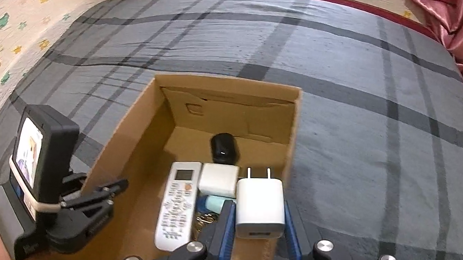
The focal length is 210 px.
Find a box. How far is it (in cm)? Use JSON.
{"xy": [172, 121], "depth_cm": 34.9}
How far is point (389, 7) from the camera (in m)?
0.809
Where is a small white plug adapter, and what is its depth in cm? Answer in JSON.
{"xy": [260, 199], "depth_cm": 11.6}
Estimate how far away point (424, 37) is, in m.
0.572
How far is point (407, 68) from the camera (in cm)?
46.5
